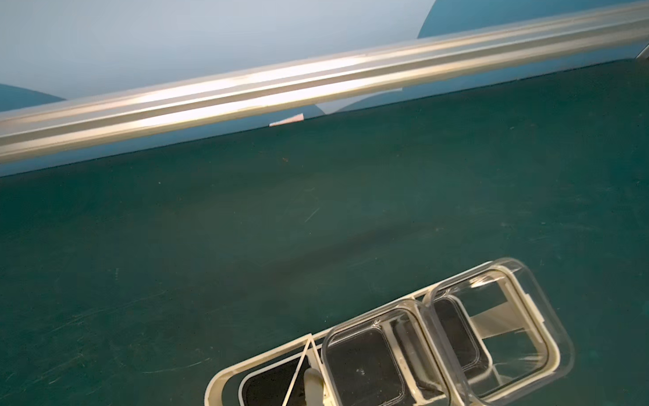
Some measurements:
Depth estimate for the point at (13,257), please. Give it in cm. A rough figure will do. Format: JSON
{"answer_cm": 30}
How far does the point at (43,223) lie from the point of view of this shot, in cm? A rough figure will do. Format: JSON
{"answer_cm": 32}
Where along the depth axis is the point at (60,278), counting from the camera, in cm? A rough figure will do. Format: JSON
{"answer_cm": 29}
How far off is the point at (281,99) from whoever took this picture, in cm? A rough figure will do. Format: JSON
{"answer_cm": 33}
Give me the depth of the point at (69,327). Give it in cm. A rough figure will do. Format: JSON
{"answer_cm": 27}
